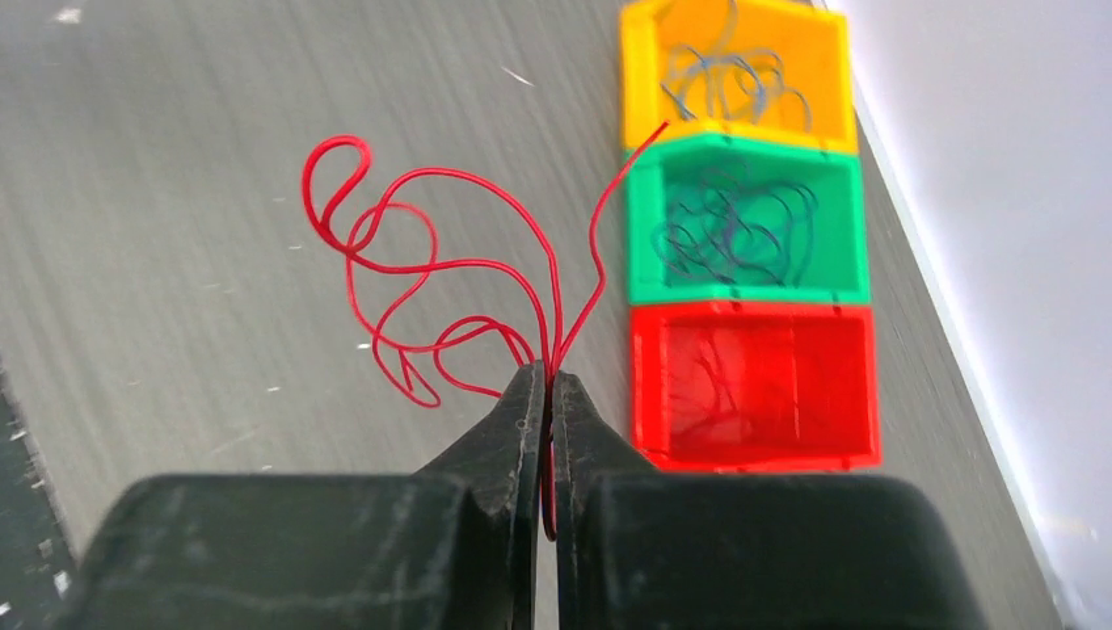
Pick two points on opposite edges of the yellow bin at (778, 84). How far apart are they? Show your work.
Actual size ≈ 18.6 cm
Edges: (623, 76), (850, 76)
Size in the image = 850 − 623 = 227 px
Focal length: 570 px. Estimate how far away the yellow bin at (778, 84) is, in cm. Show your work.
Depth = focal length × actual size ÷ size in the image = 570 × 18.6 ÷ 227 = 46.7 cm
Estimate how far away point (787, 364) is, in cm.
49.5
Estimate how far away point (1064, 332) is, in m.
0.50
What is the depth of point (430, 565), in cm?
3.4
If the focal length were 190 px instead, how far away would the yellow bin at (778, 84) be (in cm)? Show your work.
Depth = focal length × actual size ÷ size in the image = 190 × 18.6 ÷ 227 = 15.6 cm
